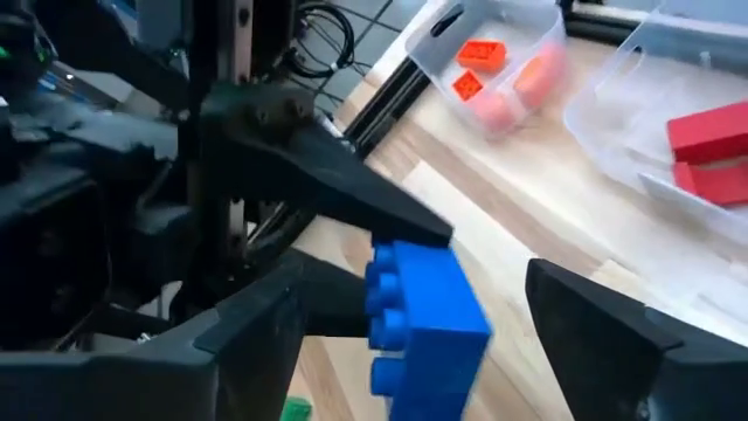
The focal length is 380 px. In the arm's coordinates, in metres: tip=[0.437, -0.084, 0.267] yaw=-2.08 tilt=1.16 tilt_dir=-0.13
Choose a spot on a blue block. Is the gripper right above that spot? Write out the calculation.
Blue block: pixel (429, 328)
Spot straight below the gripper: (416, 278)
Error right in the image ~ 0.011 m
Error up in the image ~ -0.021 m
Image right, in the arm's axes = (cos(yaw), sin(yaw)) = (cos(-2.08), sin(-2.08)) = (-0.487, -0.873)
Image up, in the arm's axes = (-sin(yaw), cos(yaw)) = (0.873, -0.487)
Move = error right * image right + error up * image up = 0.011 * (-0.487, -0.873) + (-0.021) * (0.873, -0.487) = (-0.024, 0.001) m
Target = tip + move = (0.437, -0.084) + (-0.024, 0.001) = (0.413, -0.083) m
Length of the move = sqrt((-0.024)**2 + 0.001**2) = 0.024 m
Lined up (within 0.02 m)? 0.024 >= 0.02, so no
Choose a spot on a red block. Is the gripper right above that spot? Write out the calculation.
Red block: pixel (707, 135)
Spot straight below the gripper: (416, 278)
Error right in the image ~ 0.123 m
Error up in the image ~ 0.169 m
Image right, in the arm's axes = (cos(yaw), sin(yaw)) = (cos(-2.08), sin(-2.08)) = (-0.487, -0.873)
Image up, in the arm's axes = (-sin(yaw), cos(yaw)) = (0.873, -0.487)
Move = error right * image right + error up * image up = 0.123 * (-0.487, -0.873) + 0.169 * (0.873, -0.487) = (0.088, -0.190) m
Target = tip + move = (0.437, -0.084) + (0.088, -0.190) = (0.525, -0.274) m
Length of the move = sqrt(0.088**2 + (-0.190)**2) = 0.209 m
Lined up (within 0.02 m)? 0.209 >= 0.02, so no
